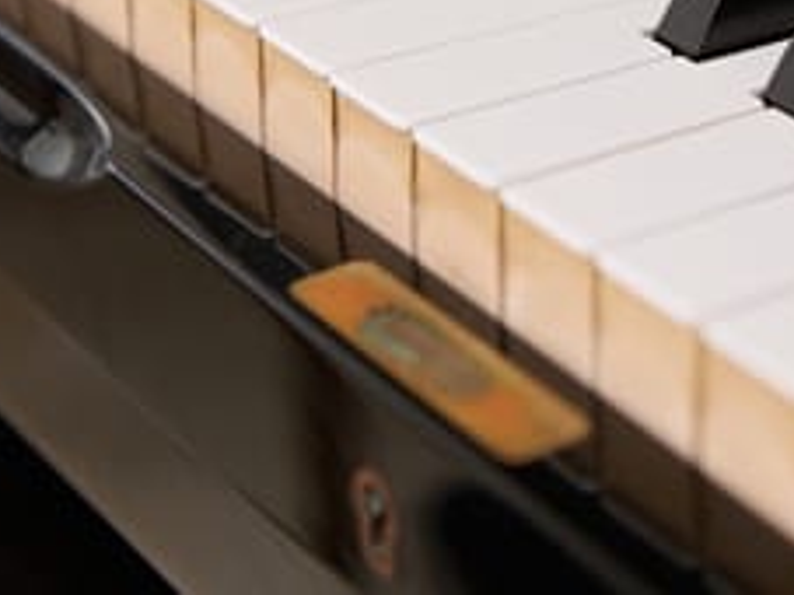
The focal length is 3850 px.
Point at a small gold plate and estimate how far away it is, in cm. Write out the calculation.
Location: (442, 362)
Endpoints: (313, 274), (568, 446)
Span in the image = √((568 - 313)² + (446 - 274)²) = 308 px
True span ≈ 4.6 cm
Distance from the camera = focal length · true span / span in the image = 3850 · 4.6 / 308 = 57.5 cm
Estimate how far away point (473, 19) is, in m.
0.644
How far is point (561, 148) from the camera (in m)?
0.593
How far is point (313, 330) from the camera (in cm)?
60.1
